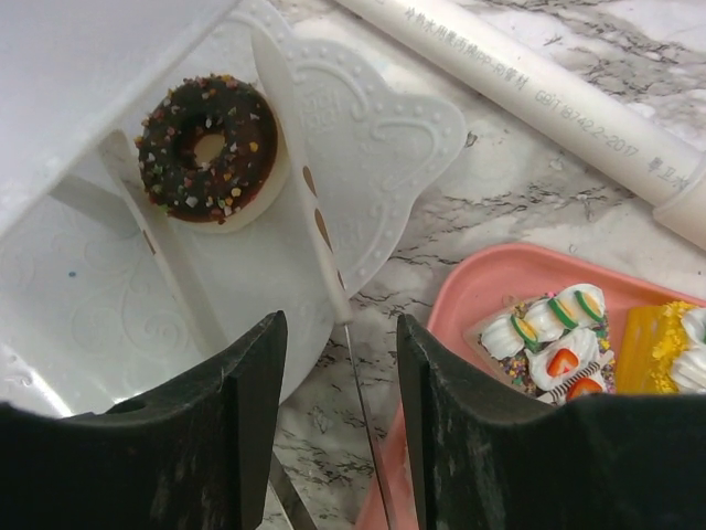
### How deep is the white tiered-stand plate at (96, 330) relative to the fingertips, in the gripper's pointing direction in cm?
Approximately 2.7 cm.

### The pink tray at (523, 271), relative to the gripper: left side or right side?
My answer: right.

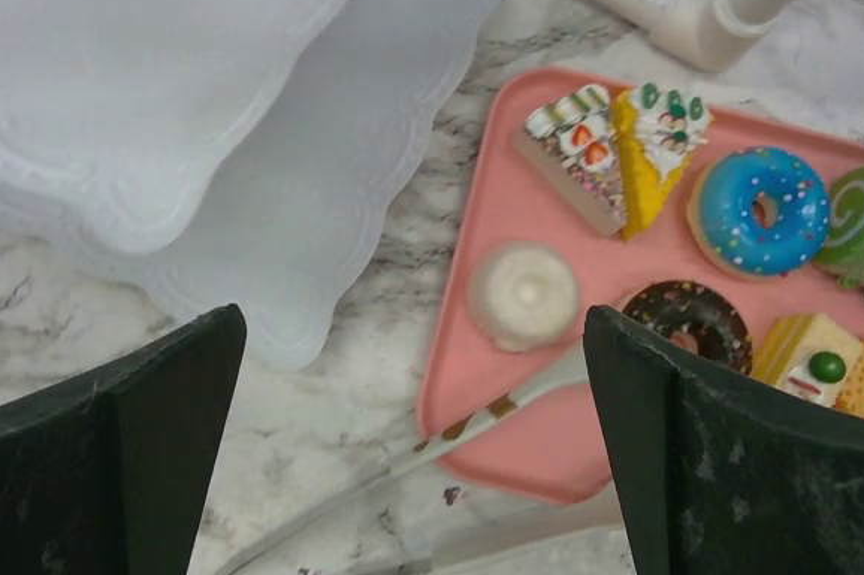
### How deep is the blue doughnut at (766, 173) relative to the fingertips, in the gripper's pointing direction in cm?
Approximately 13.0 cm.

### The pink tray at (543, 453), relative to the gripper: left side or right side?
My answer: right.

